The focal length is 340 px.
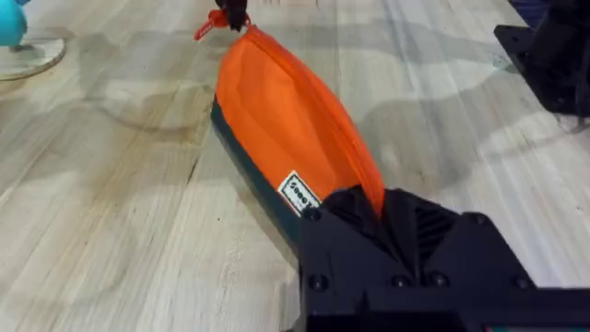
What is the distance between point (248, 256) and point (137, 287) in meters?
0.08

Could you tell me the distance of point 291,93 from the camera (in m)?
0.21

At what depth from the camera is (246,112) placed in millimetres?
230

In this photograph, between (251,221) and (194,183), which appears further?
(194,183)

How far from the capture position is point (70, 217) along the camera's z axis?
0.26 m

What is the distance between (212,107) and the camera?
0.34 meters

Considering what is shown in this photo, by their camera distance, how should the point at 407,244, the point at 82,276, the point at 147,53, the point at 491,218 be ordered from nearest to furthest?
the point at 407,244
the point at 82,276
the point at 491,218
the point at 147,53

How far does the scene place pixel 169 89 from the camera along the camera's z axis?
0.37m

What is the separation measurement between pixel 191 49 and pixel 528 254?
1.386 feet

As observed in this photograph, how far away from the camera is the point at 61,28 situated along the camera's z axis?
0.45 m

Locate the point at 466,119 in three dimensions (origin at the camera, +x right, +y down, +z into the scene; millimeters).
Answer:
(194, -56, 374)

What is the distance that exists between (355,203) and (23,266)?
235mm

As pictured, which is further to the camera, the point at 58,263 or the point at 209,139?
the point at 209,139

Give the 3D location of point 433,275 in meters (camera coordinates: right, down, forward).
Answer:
(0.054, 0.040, 0.128)

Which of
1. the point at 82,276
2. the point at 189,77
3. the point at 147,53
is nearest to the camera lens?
the point at 82,276

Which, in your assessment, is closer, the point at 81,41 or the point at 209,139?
the point at 209,139

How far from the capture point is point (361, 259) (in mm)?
134

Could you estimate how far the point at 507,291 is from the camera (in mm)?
105

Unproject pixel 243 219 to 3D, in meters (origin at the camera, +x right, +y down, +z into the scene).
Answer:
(-0.039, 0.040, 0.271)

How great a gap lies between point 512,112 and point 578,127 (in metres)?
0.07

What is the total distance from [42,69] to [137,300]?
0.31 metres

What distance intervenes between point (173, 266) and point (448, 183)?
0.806ft

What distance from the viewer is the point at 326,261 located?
5.25 inches
